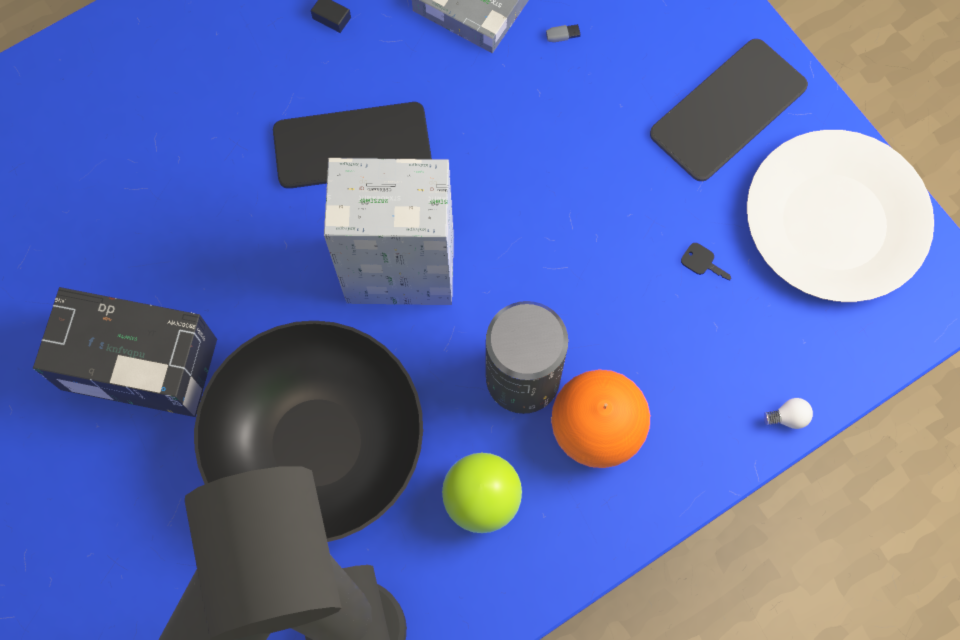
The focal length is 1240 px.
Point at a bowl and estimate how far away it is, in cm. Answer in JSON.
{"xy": [315, 418], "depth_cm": 109.0}
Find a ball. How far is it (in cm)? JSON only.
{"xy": [482, 492], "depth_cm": 100.7}
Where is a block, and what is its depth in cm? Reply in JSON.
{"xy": [331, 14], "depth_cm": 120.0}
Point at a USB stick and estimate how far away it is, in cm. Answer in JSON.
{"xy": [562, 33], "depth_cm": 120.0}
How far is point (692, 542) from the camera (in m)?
1.743
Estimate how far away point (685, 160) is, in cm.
116.0
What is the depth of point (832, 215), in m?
1.147
